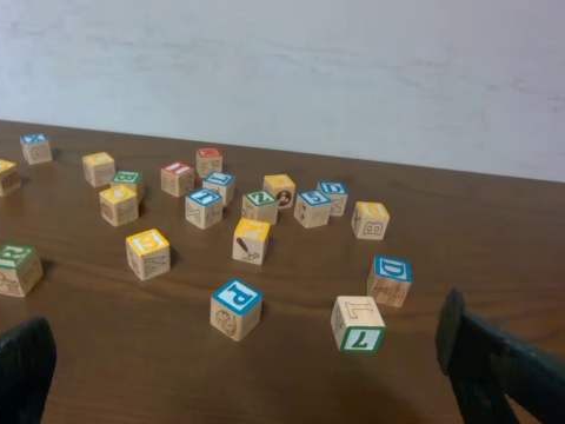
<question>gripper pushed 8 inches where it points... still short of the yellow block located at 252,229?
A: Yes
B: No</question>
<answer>A: Yes</answer>
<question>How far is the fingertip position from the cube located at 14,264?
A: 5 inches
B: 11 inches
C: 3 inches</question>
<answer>B: 11 inches</answer>
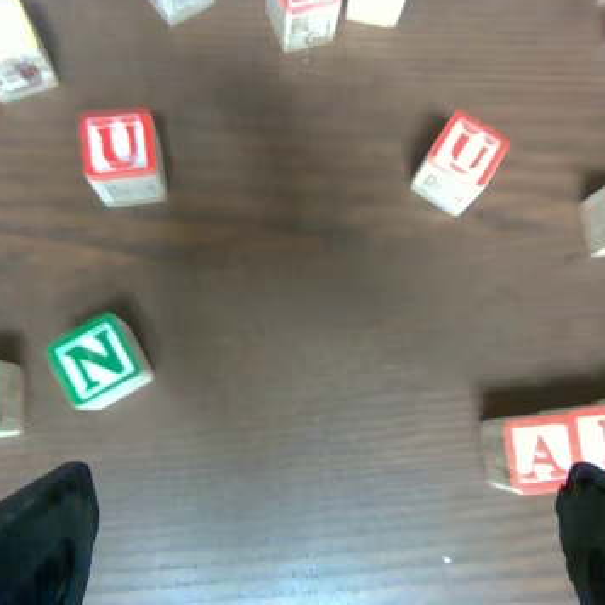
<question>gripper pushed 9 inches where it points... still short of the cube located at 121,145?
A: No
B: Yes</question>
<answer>A: No</answer>
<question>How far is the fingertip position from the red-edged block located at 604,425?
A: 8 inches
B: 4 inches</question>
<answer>A: 8 inches</answer>
